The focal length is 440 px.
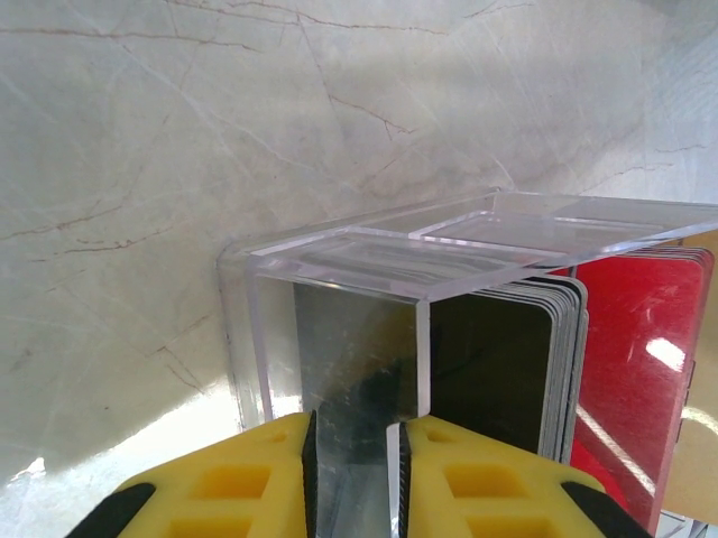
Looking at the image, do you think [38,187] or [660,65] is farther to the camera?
[660,65]

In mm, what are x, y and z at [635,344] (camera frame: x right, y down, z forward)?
(62, 16, 96)

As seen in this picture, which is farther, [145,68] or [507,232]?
[507,232]

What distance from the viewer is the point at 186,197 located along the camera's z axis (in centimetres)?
8.9

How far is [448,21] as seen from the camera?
0.118 meters

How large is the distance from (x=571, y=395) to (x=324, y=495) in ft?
0.195

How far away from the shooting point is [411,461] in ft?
0.227

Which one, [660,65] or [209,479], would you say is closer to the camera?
[209,479]

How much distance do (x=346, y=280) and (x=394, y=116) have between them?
0.053 m

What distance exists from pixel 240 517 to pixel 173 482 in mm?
13

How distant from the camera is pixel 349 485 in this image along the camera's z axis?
0.096 metres

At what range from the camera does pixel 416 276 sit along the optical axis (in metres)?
0.083

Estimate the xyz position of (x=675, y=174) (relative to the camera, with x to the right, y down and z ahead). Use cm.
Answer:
(16.8, -5.0, 22.6)

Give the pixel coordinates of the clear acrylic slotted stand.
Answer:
(370, 240)

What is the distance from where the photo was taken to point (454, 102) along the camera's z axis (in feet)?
0.412

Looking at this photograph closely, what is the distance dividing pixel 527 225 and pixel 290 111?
0.225 feet

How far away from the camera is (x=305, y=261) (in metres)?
0.097

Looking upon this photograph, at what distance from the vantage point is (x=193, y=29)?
0.272 feet
